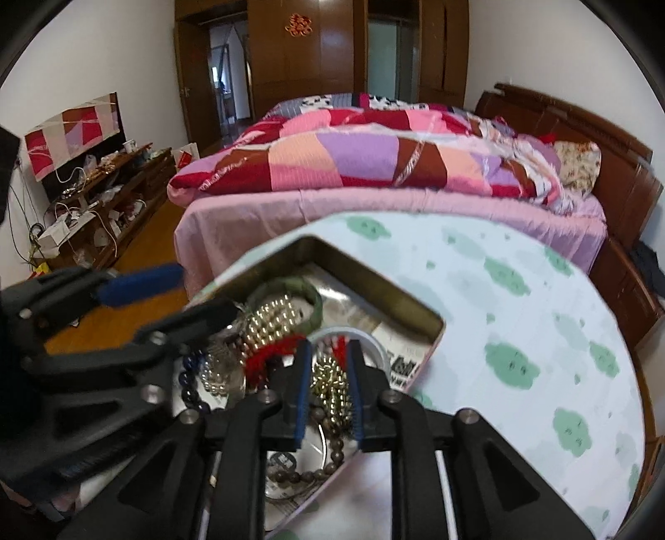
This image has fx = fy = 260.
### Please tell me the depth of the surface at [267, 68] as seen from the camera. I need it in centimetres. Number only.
212.2

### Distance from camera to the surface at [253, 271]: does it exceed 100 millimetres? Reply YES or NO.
YES

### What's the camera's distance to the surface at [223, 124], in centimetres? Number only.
342.6

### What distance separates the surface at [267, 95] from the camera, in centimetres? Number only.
238.9

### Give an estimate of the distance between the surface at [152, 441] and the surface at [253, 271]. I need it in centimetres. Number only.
16.4

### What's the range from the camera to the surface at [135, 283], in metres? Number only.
0.111

